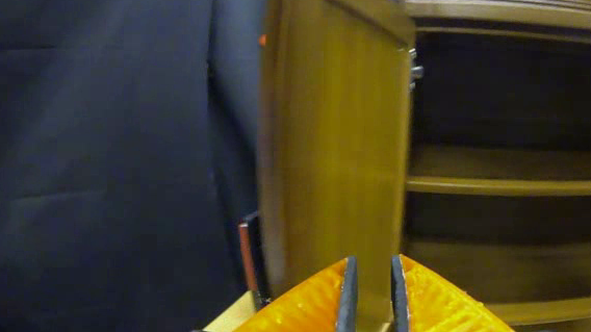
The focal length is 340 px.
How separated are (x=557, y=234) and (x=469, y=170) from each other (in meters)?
0.497

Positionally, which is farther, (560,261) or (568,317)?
(560,261)

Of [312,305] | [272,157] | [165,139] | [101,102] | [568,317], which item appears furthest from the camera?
[165,139]

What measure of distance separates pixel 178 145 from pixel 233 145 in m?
0.183

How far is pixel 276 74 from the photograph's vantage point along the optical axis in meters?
0.133

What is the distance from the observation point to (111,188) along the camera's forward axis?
0.695 meters

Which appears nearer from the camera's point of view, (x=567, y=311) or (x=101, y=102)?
(x=567, y=311)

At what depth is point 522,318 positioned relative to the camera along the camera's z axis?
0.390 meters

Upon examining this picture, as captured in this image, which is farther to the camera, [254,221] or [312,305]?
[254,221]

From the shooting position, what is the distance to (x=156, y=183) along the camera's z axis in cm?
78.5

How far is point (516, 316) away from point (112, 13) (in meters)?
1.026

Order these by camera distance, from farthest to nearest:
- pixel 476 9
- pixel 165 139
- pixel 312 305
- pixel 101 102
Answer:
pixel 165 139, pixel 101 102, pixel 476 9, pixel 312 305

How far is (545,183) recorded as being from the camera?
326 mm

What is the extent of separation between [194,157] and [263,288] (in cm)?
47.3

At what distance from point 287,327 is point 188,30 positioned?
0.846 metres

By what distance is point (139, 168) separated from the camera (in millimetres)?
744

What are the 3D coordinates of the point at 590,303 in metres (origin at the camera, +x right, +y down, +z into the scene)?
(0.470, 0.313, 0.365)

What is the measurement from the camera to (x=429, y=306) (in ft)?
0.315

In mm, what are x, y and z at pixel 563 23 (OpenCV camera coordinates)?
(284, -170, 240)

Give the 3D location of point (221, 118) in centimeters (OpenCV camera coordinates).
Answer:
(-21.7, -14.6, 93.1)

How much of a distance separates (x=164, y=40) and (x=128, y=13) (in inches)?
5.01

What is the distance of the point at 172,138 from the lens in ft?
2.627

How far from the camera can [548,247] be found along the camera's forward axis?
59.0 cm
